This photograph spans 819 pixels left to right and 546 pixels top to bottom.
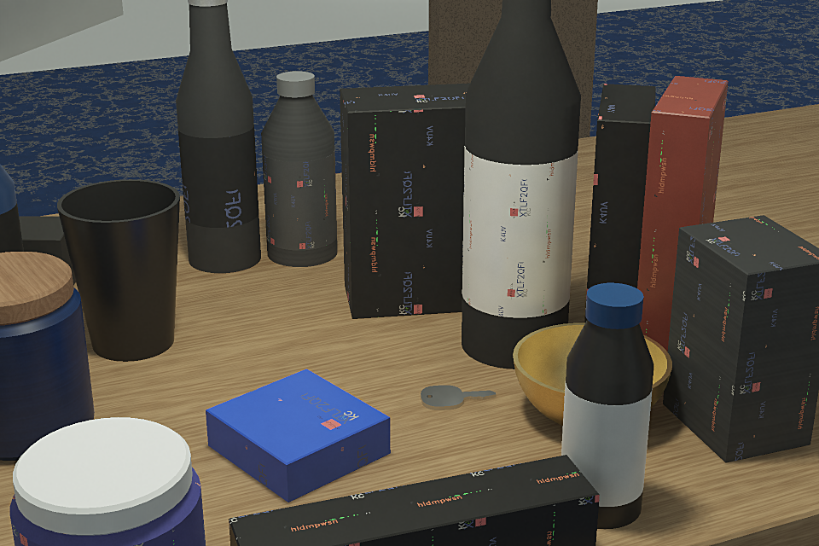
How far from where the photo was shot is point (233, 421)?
2.499 feet

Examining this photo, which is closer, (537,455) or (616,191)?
(537,455)

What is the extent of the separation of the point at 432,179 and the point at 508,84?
12.9 centimetres

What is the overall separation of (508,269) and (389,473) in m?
0.170

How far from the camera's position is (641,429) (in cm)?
68.9

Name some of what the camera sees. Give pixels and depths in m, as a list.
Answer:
- key (450,397): 0.836 m
- cup (124,264): 0.849 m

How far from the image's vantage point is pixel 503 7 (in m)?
0.806

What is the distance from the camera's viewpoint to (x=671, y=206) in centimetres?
81.8

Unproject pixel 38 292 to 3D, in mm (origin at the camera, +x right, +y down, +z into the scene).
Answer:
(-218, 11, 740)

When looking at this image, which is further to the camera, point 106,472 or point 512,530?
point 512,530

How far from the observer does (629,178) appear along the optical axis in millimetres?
852

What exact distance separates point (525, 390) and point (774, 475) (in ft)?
0.516

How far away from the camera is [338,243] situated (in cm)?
108.2

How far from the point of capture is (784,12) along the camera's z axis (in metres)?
6.012

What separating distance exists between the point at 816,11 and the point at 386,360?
565.5 centimetres

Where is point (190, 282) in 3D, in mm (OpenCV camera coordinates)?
(-175, 8, 1009)

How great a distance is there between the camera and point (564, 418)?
0.703m

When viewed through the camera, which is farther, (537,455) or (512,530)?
(537,455)
